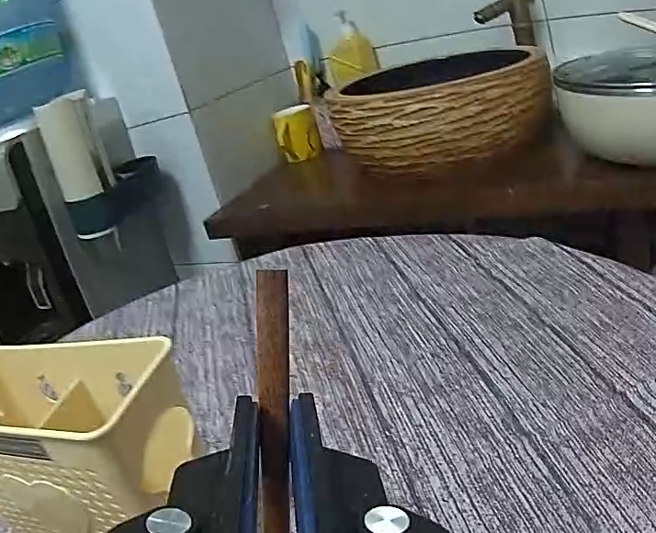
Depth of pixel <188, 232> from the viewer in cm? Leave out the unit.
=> 107.0
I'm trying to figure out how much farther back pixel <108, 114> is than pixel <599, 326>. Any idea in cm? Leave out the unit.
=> 54.5
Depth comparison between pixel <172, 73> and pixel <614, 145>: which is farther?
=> pixel <172, 73>
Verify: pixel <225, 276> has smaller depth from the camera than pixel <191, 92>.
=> Yes.
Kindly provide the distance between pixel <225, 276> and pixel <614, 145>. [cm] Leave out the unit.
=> 53.1
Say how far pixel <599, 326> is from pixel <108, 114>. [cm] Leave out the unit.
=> 89.1
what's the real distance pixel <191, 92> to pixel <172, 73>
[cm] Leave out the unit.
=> 5.1
